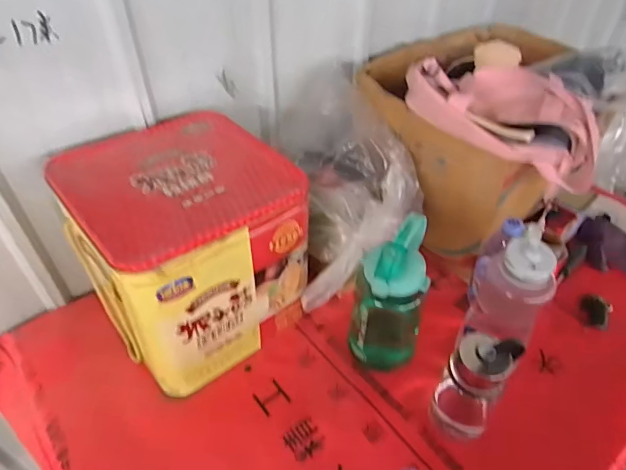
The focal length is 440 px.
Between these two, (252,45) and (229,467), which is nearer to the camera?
(229,467)

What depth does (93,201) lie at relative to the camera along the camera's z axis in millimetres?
559

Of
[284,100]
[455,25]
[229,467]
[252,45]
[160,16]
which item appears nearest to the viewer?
[229,467]

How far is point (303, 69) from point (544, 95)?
0.439 meters

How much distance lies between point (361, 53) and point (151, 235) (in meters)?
0.596

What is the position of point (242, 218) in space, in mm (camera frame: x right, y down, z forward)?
(-84, -20, 545)

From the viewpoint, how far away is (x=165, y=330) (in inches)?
22.31

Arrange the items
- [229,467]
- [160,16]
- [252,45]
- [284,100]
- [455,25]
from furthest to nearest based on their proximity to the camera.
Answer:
[455,25]
[284,100]
[252,45]
[160,16]
[229,467]

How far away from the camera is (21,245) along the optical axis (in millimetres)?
717

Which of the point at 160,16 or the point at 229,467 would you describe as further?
the point at 160,16

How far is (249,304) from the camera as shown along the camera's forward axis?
0.645 m

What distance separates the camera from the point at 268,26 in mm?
755

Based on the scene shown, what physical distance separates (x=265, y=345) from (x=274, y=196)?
29.1cm

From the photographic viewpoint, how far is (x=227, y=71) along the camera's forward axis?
77.4 cm

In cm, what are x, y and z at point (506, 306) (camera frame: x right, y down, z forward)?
(27.8, 10.3, 60.1)

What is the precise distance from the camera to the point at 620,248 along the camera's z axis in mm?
848

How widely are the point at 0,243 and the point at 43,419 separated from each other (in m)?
0.265

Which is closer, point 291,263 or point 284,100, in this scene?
point 291,263

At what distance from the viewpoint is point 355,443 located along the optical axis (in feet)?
2.044

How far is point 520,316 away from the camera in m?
0.605

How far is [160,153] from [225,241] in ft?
0.686

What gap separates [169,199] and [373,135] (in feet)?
1.294

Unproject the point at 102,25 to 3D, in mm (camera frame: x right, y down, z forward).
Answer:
(-277, -278, 612)
